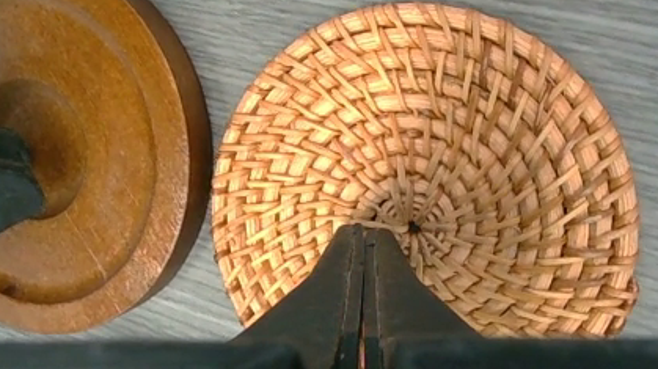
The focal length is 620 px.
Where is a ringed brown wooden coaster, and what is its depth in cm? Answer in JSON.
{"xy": [30, 41], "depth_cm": 16.8}
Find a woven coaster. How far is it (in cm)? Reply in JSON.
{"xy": [429, 123], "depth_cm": 14.3}
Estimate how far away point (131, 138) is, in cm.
16.4
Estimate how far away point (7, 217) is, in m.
0.160
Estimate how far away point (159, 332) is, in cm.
18.1
